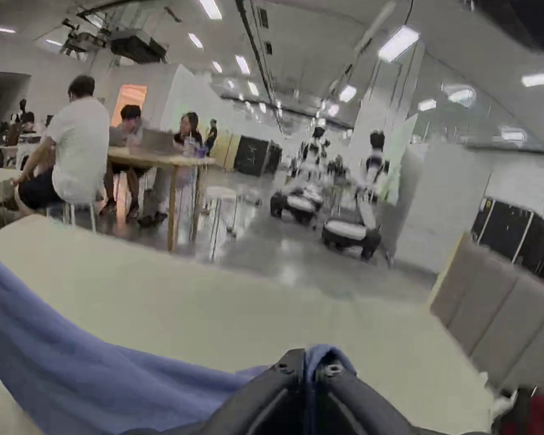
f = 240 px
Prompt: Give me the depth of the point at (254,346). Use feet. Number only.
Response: 1.6

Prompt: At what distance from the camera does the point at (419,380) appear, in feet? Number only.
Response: 1.3

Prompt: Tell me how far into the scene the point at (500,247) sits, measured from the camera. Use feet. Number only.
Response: 7.9

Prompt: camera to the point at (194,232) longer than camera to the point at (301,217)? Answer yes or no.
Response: no

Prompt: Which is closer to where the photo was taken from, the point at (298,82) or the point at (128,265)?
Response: point at (128,265)

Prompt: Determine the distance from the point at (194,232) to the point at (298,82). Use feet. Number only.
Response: 22.3

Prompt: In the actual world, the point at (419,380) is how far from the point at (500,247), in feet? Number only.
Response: 12.1

